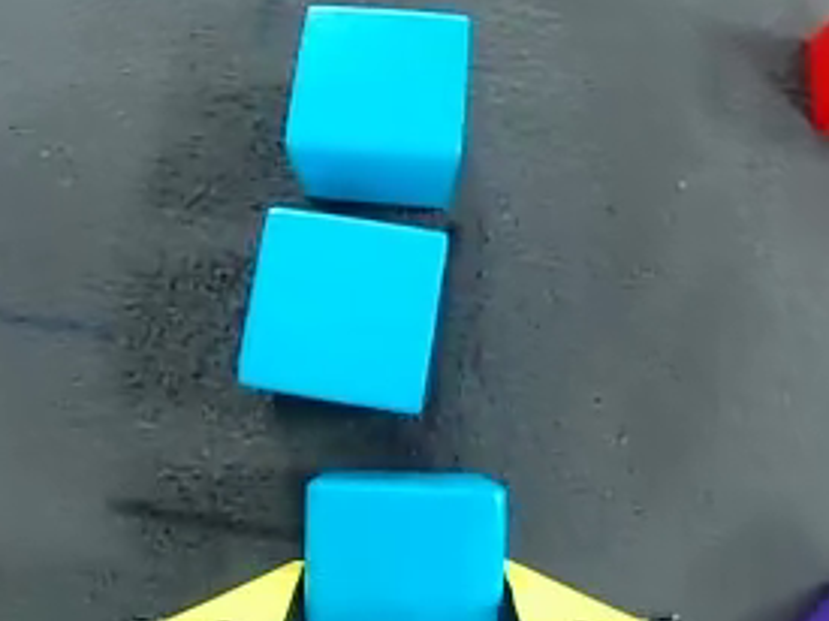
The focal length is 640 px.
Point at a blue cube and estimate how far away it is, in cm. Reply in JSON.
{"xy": [375, 134], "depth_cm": 10.4}
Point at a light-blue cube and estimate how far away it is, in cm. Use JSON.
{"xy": [342, 324], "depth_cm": 10.1}
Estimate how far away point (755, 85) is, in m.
0.139
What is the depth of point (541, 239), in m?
0.133
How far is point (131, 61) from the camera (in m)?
0.135
